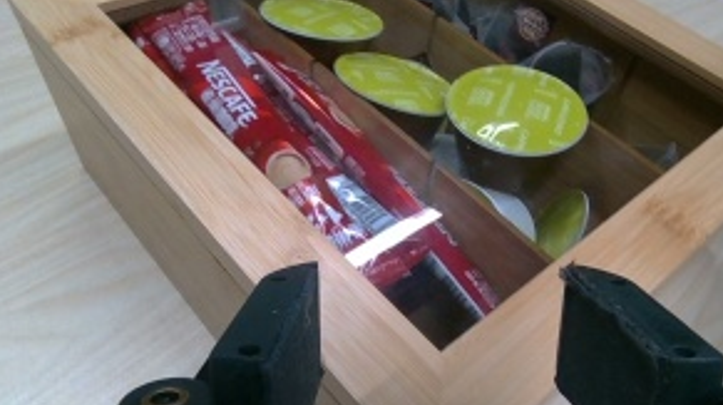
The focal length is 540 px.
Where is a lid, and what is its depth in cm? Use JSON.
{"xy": [515, 110], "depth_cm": 20.0}
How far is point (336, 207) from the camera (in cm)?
16.2
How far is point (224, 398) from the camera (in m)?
0.07
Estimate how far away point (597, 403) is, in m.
0.08
